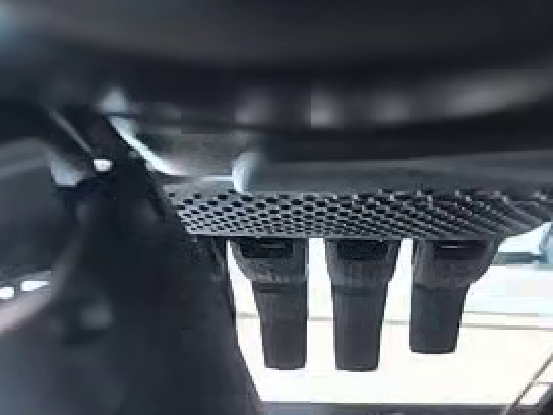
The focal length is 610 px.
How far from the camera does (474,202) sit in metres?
0.08

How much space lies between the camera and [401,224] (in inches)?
3.97

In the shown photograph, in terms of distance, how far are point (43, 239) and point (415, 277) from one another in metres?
0.11

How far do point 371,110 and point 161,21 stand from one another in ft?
0.06

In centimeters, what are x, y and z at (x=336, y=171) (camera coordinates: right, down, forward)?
(0.6, -0.3, 5.9)

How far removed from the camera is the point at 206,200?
10.1cm

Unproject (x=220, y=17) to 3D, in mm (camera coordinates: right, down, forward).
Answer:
(-4, -13, 47)

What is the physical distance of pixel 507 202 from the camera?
79mm

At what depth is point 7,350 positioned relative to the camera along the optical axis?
52 millimetres

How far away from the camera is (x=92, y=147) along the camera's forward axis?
2.32 inches

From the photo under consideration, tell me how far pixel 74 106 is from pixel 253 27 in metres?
0.02

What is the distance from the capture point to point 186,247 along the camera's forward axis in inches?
2.68

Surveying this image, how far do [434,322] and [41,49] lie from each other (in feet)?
0.42

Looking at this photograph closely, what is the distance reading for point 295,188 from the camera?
0.06 meters

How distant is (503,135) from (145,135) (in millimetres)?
31

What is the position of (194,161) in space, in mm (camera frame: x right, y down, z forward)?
(-8, -4, 62)

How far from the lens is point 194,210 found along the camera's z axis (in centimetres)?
10.5

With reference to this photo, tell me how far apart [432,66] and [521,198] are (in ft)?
0.10
